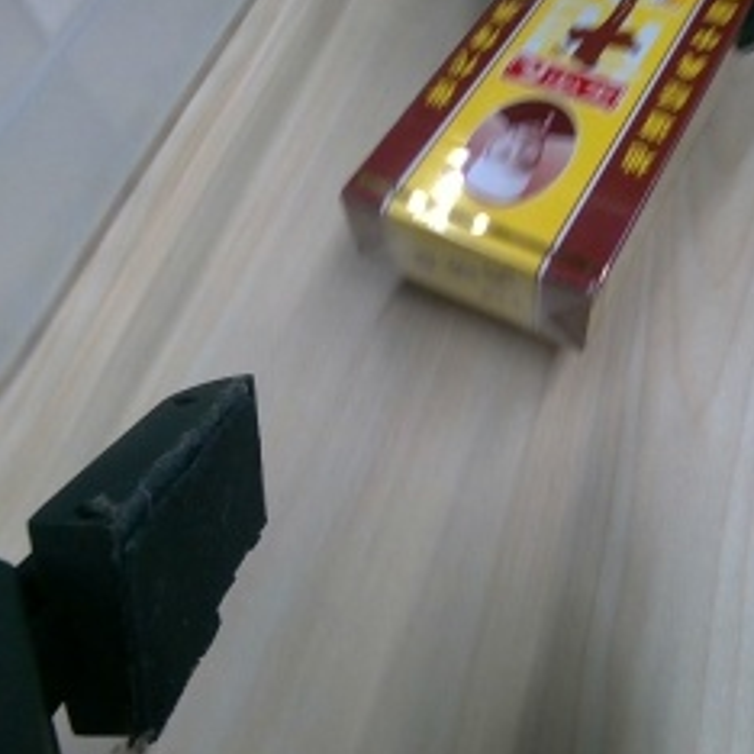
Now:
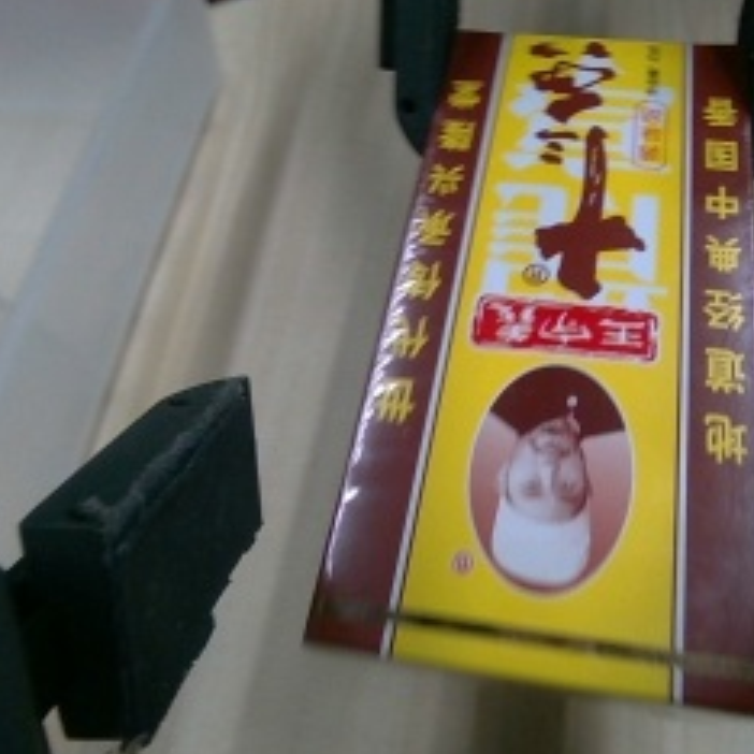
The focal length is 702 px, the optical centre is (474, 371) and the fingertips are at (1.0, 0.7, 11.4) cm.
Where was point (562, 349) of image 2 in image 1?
[556, 91]
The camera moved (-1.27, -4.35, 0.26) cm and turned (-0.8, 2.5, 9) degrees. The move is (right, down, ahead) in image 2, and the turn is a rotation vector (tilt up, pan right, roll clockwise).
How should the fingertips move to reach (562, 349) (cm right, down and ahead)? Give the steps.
Same point in image 1: (556, 91)
Lens distortion: small
Corrected for the turn = (556, 91) rotated by (0.8, -2.5, -9) degrees = (480, 73)
Disparity in y = 73 - 349 = -276 px
Pixels from centre = 73 - 371 = -298 px
Depth = (focal length * move down - pixels from centre * move ahead) / disparity = (702 * (-4.35) - (-298) * 0.26) / (-276) = (-3053.7 - (-77.48)) / (-276) = -2976.22 / (-276) = 10.8 cm
Right of the camera = (x - centre x) * depth / focal length = (562 - 474) * 10.8 / 702 = 1.4 cm
Down from the camera = (y - centre y) * depth / focal length = (349 - 371) * 10.8 / 702 = -0.3 cm
Offset = (right, down, depth) - fingertips = (1.4, -0.3, 10.8) - (1.0, 0.7, 11.4) = (0.4, -1.0, -0.6) cm
Between the fingers? maybe
